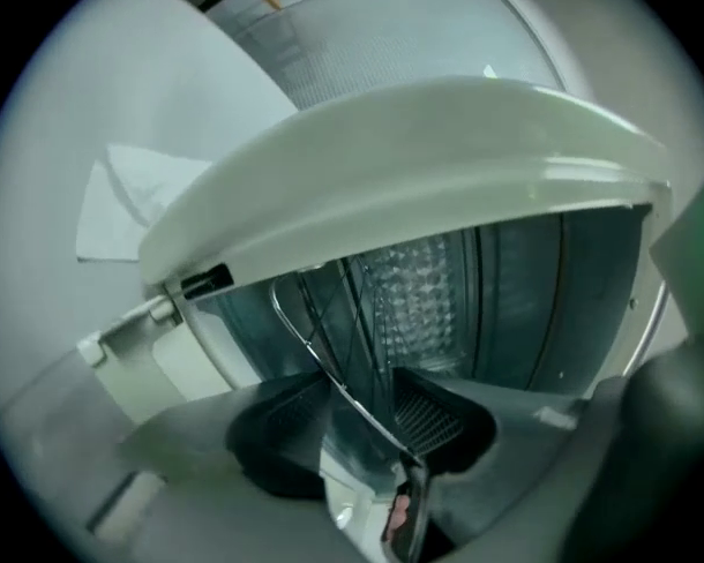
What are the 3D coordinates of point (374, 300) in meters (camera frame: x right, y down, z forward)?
(0.037, 0.031, 0.283)

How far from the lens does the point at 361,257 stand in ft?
0.858

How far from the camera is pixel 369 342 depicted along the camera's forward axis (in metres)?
0.293

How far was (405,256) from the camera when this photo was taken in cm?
26.6

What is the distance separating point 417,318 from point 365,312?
10.0cm

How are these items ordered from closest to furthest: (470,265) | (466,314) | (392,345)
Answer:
(470,265)
(466,314)
(392,345)

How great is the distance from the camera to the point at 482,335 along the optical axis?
0.239m

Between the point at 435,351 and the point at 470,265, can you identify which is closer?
the point at 470,265

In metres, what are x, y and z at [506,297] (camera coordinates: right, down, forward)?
(0.236, 0.025, 0.213)

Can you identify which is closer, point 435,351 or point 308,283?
point 308,283

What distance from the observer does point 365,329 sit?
28.5cm

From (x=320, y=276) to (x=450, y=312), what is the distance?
23.7 centimetres

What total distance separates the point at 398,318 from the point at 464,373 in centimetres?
18.7

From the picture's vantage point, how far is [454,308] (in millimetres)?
282

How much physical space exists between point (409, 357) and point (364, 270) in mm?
205

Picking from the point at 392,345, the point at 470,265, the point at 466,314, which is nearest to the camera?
the point at 470,265

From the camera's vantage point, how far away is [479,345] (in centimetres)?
24.7

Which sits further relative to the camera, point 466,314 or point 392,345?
point 392,345

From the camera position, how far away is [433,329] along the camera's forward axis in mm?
304

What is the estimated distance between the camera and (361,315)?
10.94 inches

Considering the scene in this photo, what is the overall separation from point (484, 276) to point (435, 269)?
0.076 metres

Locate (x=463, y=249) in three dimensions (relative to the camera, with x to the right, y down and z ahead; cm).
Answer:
(16.6, -4.8, 23.1)

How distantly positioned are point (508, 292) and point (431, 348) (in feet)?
0.591
